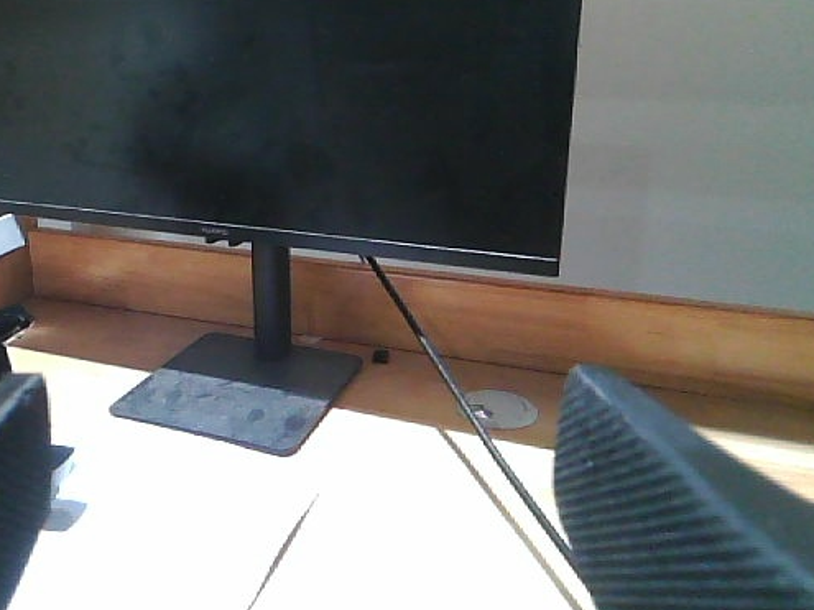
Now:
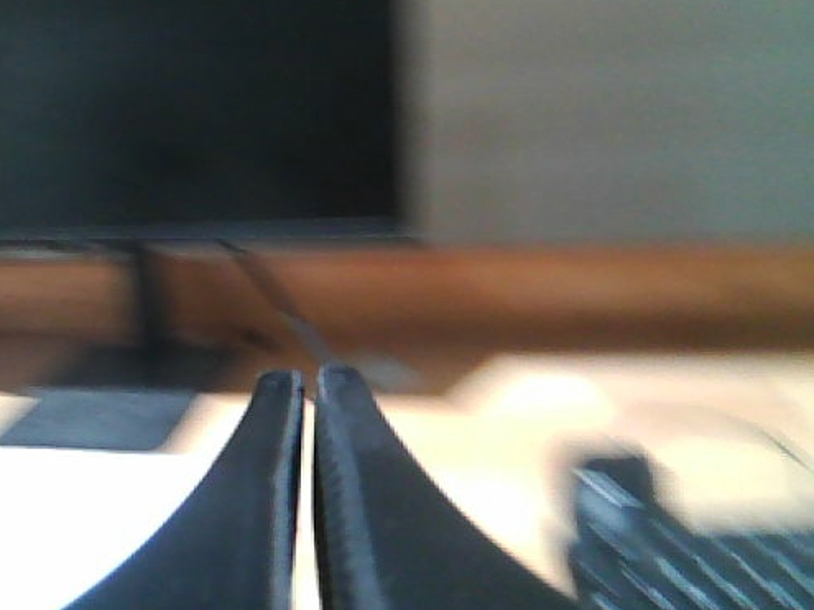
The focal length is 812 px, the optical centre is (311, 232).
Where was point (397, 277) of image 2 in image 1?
[533, 308]
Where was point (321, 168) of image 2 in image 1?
[477, 191]
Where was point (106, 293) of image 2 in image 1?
[237, 285]
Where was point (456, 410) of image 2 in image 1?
hidden
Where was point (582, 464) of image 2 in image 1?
hidden
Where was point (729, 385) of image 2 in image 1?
out of view
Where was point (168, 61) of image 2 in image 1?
[336, 69]
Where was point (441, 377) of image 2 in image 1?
hidden
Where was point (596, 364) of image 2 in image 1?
[743, 430]
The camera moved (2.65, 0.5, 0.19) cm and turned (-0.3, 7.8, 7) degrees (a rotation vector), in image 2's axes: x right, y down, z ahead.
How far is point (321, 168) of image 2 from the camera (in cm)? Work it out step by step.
Same point in image 1: (477, 191)
Lens distortion: small
Without the rotation = (477, 191) rotated by (0.3, -7.8, -7) degrees = (358, 175)
Shift in x = 358 − 321 = 37 px
Pixels from centre = 358 − 311 = 47 px
Depth = (focal length × move right − pixels from centre × move ahead) / shift = (812 × 2.65 − 47 × 0.19) / 37 = (2151.8 − 8.93) / 37 = 2142.87 / 37 = 57.9 cm
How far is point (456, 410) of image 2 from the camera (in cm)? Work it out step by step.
Same point in image 1: hidden, so can't triangulate
Depth by eye ≈ 64.5 cm
